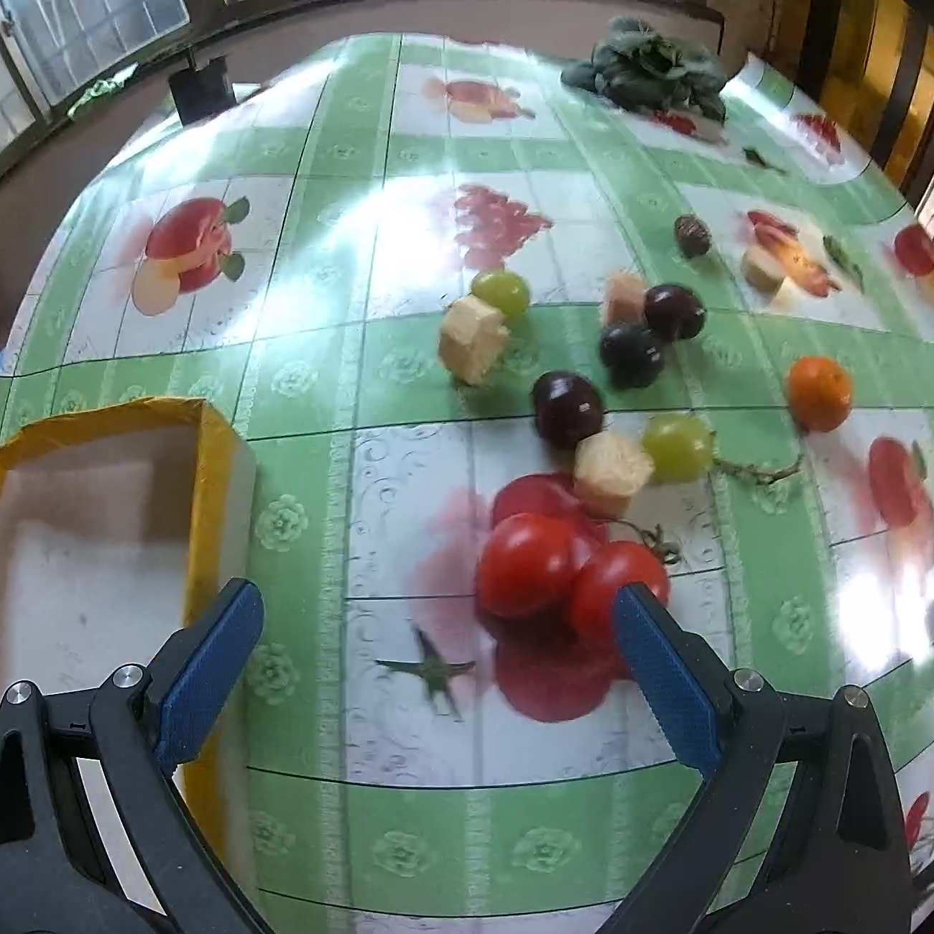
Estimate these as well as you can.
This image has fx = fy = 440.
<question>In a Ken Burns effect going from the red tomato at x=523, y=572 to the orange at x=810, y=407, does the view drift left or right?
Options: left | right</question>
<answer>right</answer>
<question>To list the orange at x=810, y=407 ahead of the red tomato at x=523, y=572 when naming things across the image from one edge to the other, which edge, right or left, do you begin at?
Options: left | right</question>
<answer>right</answer>
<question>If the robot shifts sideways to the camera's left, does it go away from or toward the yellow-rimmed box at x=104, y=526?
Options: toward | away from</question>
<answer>toward</answer>
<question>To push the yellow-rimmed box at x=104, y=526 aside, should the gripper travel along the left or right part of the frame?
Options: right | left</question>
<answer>left</answer>
